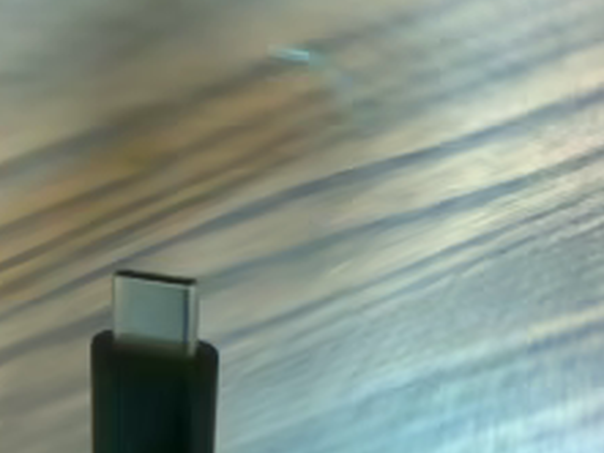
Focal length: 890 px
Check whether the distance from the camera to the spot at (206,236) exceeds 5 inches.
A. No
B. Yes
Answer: B.
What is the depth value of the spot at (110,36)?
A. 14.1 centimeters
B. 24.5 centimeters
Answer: A.
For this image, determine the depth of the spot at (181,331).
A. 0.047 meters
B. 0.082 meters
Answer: B.
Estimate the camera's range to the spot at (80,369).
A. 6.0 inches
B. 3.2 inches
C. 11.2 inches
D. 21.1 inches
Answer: A.
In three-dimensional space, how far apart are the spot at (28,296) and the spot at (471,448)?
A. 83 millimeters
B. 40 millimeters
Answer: A.
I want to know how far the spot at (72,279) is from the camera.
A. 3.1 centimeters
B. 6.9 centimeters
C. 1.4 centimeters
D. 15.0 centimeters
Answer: D.
